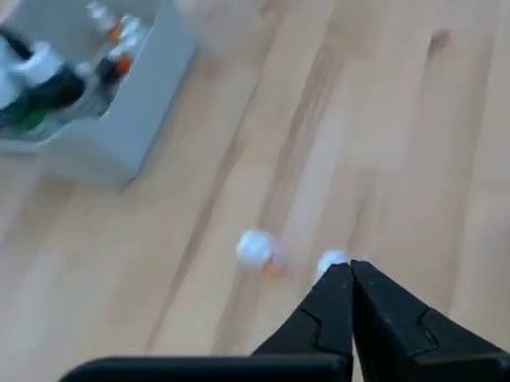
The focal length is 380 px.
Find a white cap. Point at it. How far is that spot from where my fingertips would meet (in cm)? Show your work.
Where the fingertips would meet: pixel (346, 272), depth ~ 11.0 cm
White cap: pixel (38, 69), depth ~ 26.4 cm
Forward = object depth - fingertip depth = 26.4 - 11.0 = 15.4 cm
Right of the fingertips ~ -20.1 cm
Down from the fingertips ~ -11.4 cm
Straight-line distance = sqrt(forward**2 + right**2 + down**2) = sqrt(15.4**2 + (-20.1)**2 + (-11.4)**2) = 27.8 cm
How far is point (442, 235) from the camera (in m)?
0.244
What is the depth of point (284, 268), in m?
0.263
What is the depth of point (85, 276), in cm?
30.2
